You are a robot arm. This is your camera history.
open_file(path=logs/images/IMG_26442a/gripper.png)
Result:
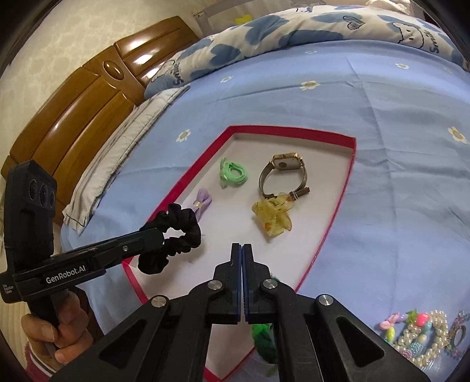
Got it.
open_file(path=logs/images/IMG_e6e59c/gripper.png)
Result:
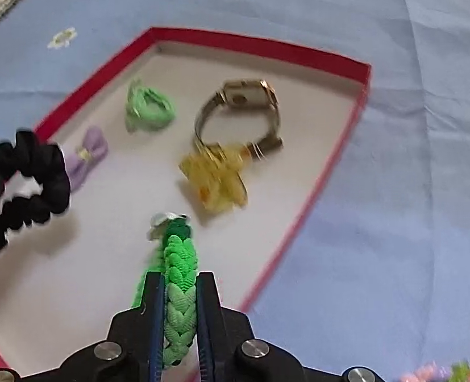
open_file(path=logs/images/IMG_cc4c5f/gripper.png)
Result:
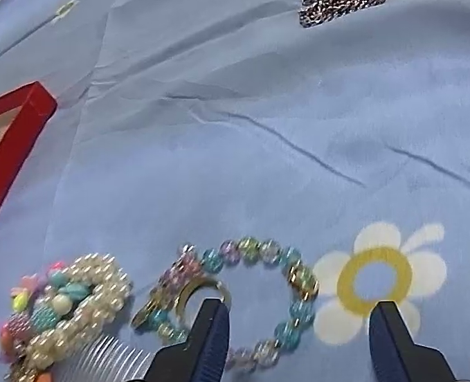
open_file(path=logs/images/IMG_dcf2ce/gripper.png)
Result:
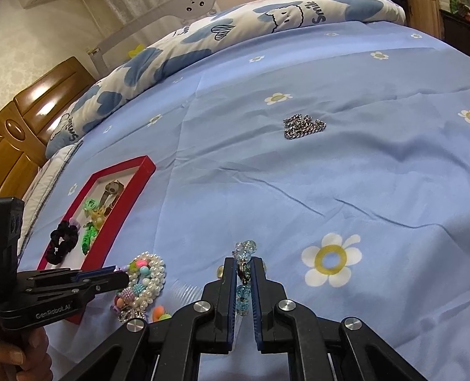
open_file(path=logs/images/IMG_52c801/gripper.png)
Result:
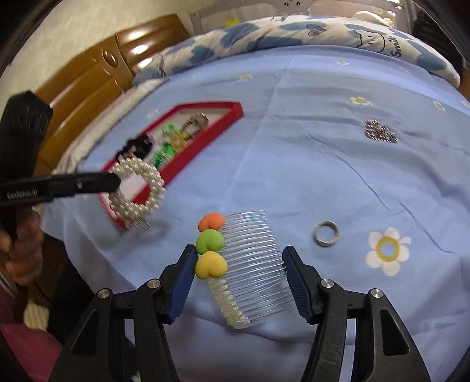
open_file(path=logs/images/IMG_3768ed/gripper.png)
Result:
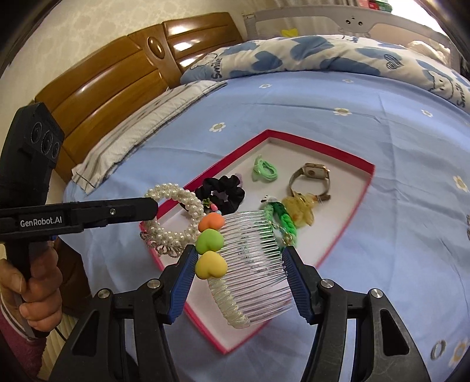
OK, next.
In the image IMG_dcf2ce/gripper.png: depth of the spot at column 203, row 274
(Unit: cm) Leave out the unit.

18.1

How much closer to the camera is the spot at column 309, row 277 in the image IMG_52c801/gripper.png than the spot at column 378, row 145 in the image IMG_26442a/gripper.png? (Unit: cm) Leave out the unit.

9.6

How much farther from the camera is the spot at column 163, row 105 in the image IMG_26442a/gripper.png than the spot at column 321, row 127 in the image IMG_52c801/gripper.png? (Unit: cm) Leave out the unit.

39.7

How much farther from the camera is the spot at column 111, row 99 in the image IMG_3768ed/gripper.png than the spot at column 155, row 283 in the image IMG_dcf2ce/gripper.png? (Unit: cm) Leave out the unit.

48.4

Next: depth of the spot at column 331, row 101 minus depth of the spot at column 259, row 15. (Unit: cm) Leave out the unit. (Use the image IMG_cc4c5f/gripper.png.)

-7.8

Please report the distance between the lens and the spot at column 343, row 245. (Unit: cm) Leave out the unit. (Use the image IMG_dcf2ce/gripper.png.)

14.5

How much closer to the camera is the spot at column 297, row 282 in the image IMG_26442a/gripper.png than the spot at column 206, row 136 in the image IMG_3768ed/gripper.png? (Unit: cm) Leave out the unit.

27.9

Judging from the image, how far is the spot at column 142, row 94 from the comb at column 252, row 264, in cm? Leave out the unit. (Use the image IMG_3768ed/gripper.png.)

109.1

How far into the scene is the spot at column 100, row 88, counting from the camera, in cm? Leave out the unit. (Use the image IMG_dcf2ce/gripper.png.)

85.3

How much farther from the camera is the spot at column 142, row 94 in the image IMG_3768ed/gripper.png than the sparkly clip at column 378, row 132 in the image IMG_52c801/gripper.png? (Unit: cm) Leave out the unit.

58.8

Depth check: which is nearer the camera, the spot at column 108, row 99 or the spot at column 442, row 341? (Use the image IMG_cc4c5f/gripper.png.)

spot at column 442, row 341

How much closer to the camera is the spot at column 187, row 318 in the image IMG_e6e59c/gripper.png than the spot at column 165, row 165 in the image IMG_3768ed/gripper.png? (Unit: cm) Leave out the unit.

27.1

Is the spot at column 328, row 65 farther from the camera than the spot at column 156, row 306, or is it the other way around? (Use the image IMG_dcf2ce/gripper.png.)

spot at column 328, row 65

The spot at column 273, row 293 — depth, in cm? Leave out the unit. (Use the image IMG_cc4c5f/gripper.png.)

14.8

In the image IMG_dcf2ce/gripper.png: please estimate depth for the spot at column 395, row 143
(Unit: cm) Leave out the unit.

18.2

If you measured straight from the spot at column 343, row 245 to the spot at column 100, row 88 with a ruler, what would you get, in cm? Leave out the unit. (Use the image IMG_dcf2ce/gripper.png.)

117.9

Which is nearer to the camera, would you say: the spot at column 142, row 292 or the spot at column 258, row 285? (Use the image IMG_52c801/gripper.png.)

spot at column 142, row 292

